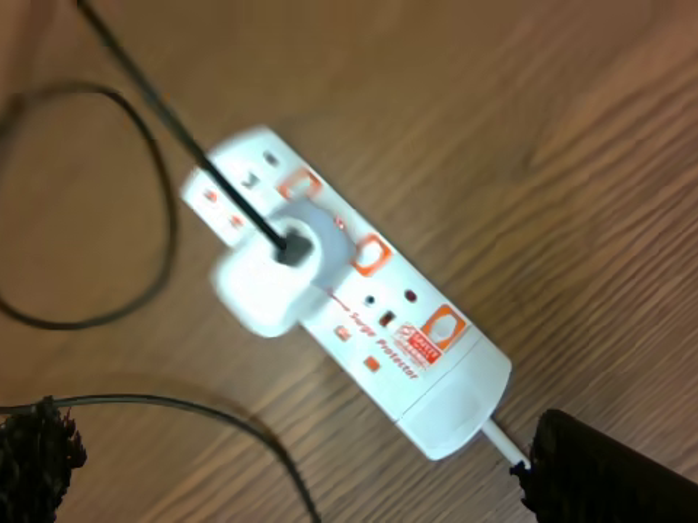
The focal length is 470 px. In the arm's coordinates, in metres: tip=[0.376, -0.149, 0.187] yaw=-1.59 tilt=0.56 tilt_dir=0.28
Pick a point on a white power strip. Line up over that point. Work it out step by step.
White power strip: at (404, 342)
Spot straight below the gripper: (361, 356)
Error right in the picture: about 0.023 m
Error up in the picture: about 0.007 m
Picture right, in the arm's axes = (cos(yaw), sin(yaw)) = (cos(-1.59), sin(-1.59)) = (-0.019, -1.000)
Picture up, in the arm's axes = (-sin(yaw), cos(yaw)) = (1.000, -0.019)
Move = error right * picture right + error up * picture up = 0.023 * (-0.019, -1.000) + 0.007 * (1.000, -0.019) = (0.007, -0.023) m
Goal = tip + move = (0.376, -0.149) + (0.007, -0.023) = (0.383, -0.172) m
Distance to move = sqrt(0.007^2 + (-0.023)^2) = 0.024 m
Lined up to begin with (within 0.02 m)? 0.024 >= 0.02, so no
